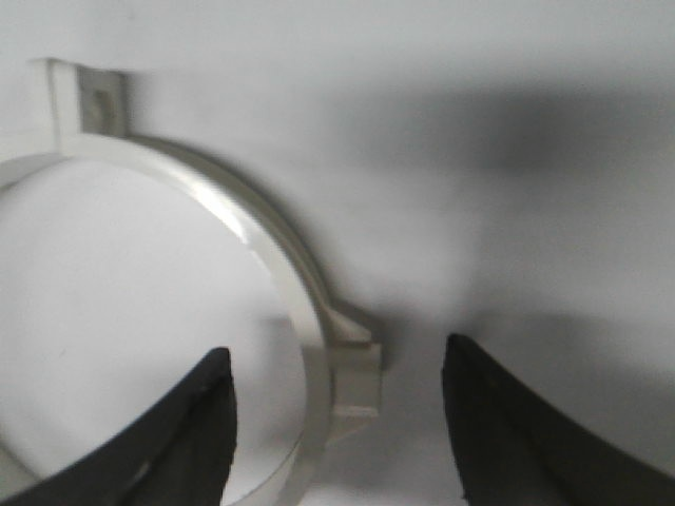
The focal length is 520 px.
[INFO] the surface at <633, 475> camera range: 6.4 centimeters
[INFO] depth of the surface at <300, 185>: 13.2 centimeters
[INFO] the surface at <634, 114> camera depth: 11.9 centimeters
